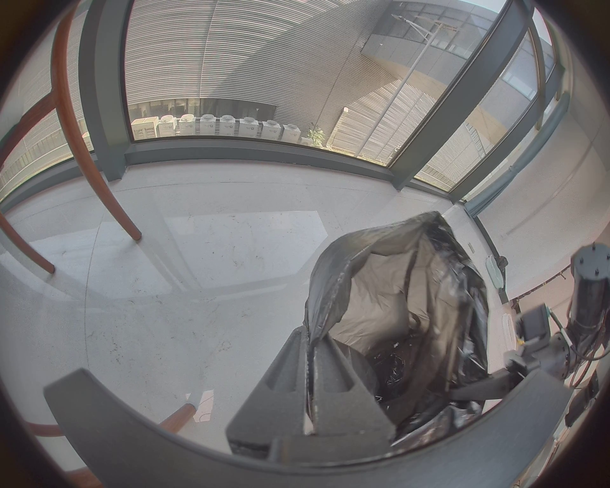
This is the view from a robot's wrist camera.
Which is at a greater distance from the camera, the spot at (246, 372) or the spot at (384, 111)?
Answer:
the spot at (384, 111)
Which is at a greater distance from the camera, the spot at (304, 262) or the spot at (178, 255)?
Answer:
the spot at (304, 262)
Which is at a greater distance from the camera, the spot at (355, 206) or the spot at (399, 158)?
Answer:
the spot at (399, 158)
